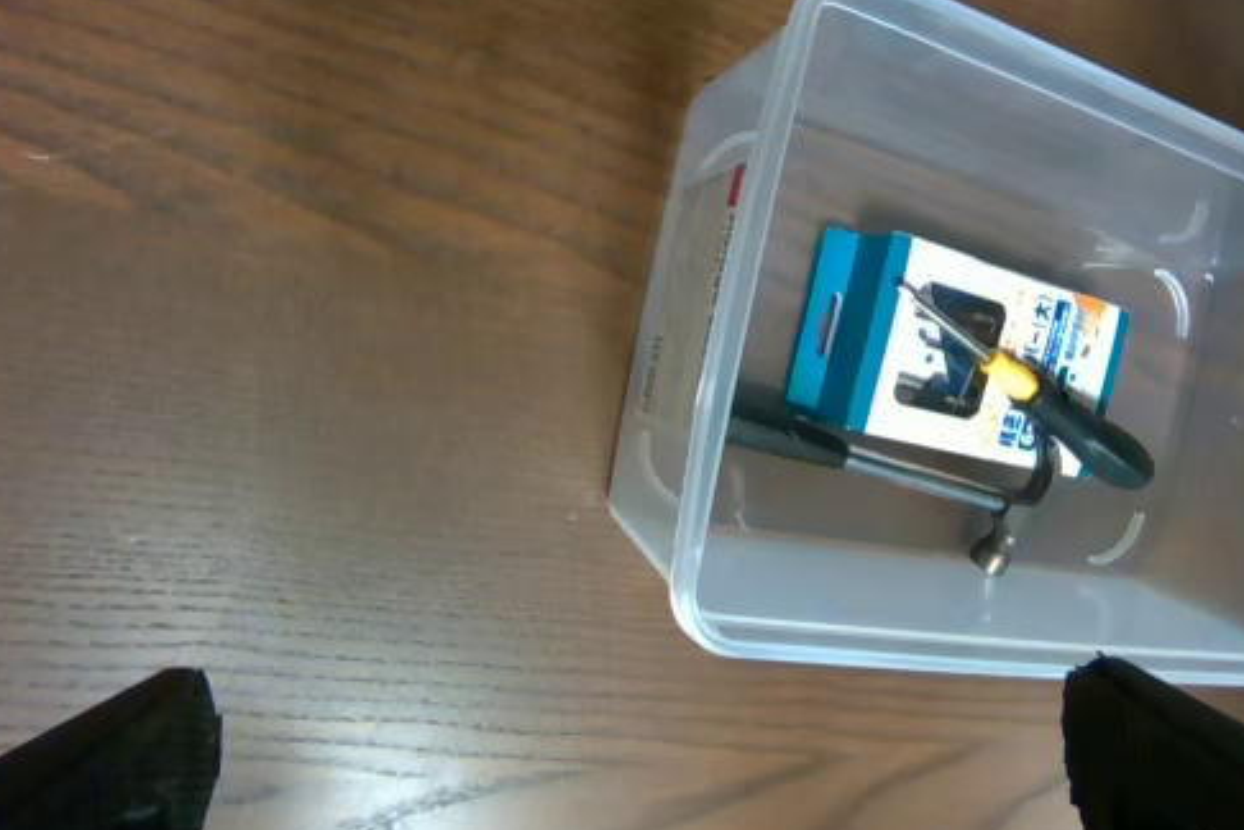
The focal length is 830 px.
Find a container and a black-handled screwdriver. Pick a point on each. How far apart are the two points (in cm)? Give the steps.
Container: at (904, 119), depth: about 30.9 cm
Black-handled screwdriver: at (1109, 452), depth: about 34.0 cm
Offset across the image: about 15.6 cm
Depth offset = 34.0 - 30.9 = 3.1 cm
Distance = sqrt(offset across the image^2 + depth offset^2) = sqrt(15.6^2 + 3.1^2) = 15.9 cm
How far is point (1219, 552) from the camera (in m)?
0.391
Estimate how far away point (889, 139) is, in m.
0.328
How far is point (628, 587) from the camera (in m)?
0.316
